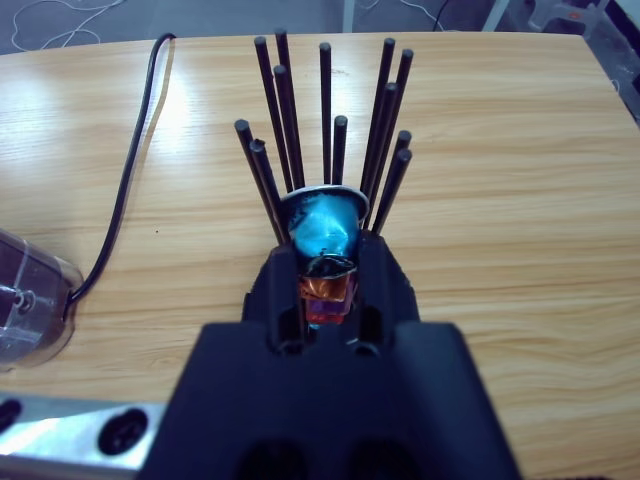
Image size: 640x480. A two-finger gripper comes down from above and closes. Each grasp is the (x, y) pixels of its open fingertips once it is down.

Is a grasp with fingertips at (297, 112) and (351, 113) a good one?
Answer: Yes

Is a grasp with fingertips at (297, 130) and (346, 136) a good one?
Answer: No

